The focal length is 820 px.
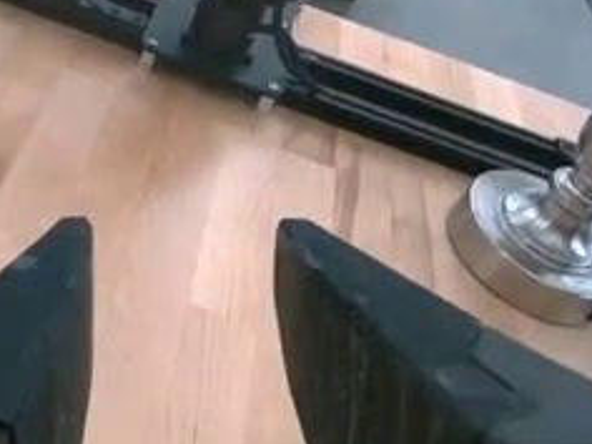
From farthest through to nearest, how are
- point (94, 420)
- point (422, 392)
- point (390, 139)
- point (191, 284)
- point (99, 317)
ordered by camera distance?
point (390, 139) > point (191, 284) > point (99, 317) > point (94, 420) > point (422, 392)

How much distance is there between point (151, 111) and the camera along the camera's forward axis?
2.104ft

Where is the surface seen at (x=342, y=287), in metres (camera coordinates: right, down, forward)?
(0.004, 0.007, 0.090)

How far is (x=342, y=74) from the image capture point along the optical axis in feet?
2.471

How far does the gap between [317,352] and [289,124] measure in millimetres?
618

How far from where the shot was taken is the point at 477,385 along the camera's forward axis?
0.071m

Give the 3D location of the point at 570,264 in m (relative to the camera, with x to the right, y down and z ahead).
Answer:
(0.191, 0.028, 0.658)

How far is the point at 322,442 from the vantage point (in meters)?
0.096

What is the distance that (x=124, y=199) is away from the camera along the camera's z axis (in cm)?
56.3

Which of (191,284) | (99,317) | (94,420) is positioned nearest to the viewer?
(94,420)

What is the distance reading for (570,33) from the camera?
324.6cm

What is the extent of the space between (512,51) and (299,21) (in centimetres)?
229.5

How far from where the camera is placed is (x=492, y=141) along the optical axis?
781 mm

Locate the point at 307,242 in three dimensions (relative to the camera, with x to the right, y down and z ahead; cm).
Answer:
(0.1, 0.2, 10.3)

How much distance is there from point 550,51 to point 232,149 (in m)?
2.648

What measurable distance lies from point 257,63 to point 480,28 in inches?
96.59

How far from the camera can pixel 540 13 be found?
3286mm

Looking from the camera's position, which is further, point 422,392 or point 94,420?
point 94,420

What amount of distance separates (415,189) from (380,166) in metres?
0.033

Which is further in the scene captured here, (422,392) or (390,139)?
(390,139)

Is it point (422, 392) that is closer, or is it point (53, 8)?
point (422, 392)

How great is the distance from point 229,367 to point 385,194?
24.2 centimetres

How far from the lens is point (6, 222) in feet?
1.653
